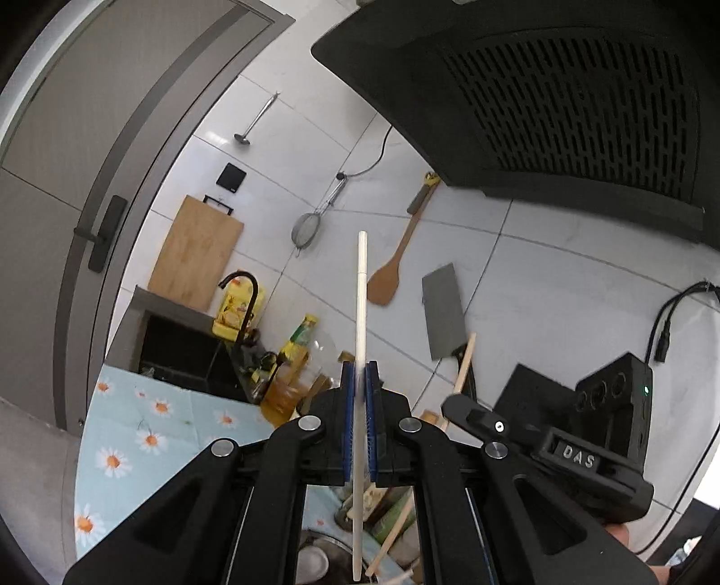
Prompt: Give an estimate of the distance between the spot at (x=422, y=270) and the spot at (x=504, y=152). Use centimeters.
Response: Approximately 31.1 centimetres.

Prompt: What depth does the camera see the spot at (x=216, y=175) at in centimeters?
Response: Approximately 82.1 centimetres.

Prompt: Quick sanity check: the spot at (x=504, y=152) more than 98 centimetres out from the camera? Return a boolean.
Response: False

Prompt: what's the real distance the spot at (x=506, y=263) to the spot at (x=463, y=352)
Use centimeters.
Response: Approximately 18.5 centimetres.

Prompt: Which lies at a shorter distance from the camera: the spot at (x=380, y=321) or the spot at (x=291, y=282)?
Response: The spot at (x=380, y=321).

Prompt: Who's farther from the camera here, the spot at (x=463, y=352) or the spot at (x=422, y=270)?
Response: The spot at (x=422, y=270).

